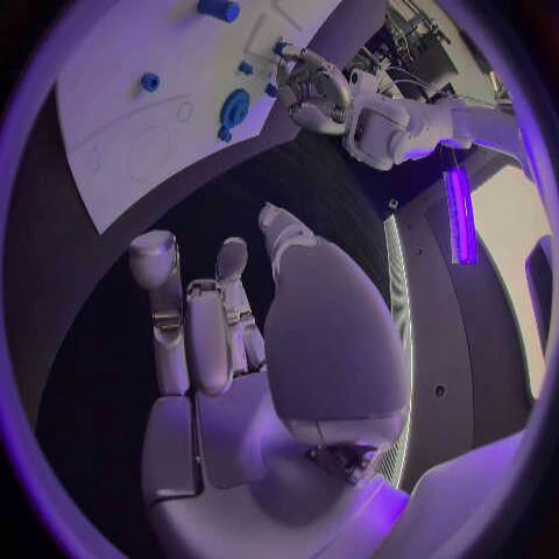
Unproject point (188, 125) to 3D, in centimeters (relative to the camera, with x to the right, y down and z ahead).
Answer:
(-11.9, -16.9, 15.7)

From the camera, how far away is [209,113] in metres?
0.17

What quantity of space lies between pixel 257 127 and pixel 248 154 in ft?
0.33

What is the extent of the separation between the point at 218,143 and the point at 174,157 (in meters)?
0.10

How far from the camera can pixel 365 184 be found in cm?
222.0

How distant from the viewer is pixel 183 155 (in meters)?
0.19

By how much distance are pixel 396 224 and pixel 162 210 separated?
9.537 ft

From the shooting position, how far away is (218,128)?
0.22m

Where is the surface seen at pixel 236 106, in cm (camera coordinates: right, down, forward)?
(-6.1, -22.3, 19.1)

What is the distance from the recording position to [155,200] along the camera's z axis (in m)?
0.21

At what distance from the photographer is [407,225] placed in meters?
1.84

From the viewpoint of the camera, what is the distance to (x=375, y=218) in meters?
2.17

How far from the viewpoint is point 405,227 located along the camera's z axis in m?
1.84

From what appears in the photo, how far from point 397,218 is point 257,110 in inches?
111.67

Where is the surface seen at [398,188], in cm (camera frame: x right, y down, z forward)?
(206.8, -121.4, 196.9)

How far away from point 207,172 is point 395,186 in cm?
292.9

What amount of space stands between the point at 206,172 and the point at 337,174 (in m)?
2.03

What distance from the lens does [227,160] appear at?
0.35 meters
